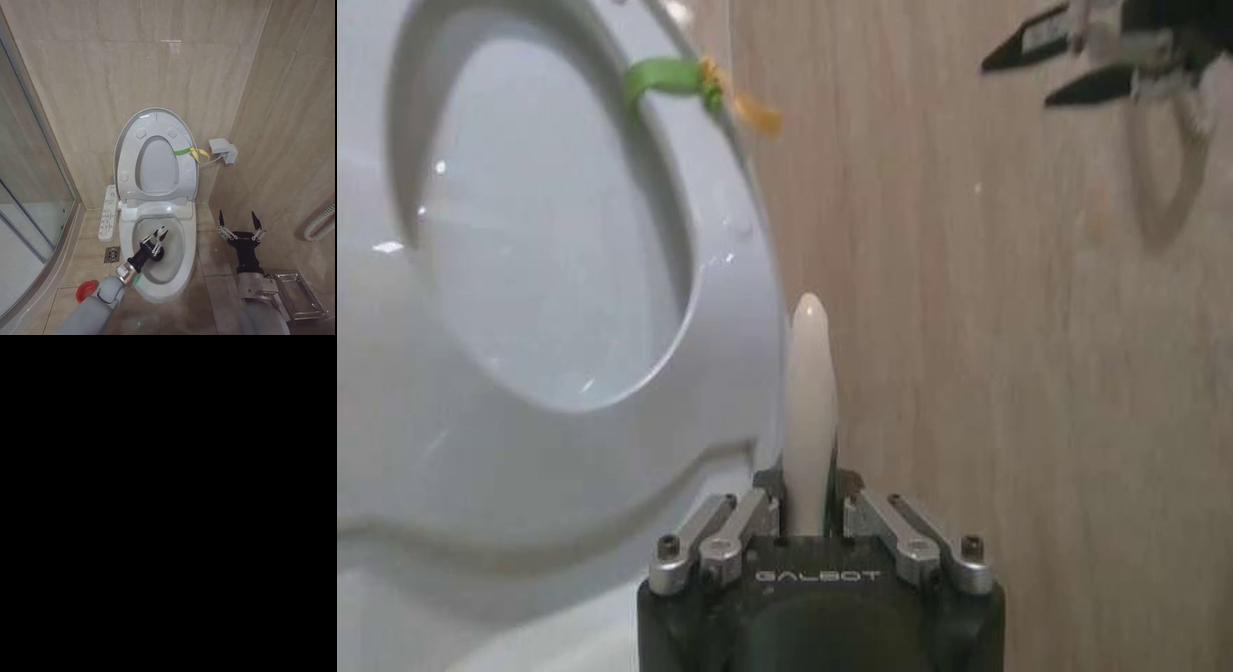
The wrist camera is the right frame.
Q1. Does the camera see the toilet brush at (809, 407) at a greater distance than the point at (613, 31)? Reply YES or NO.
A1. NO

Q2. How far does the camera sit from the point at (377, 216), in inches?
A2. 9.3

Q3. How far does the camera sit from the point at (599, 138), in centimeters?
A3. 42.6

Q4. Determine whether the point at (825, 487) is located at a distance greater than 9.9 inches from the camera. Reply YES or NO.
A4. NO

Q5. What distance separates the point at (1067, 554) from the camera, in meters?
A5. 0.537

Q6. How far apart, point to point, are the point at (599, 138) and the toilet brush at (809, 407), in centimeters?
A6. 34.9

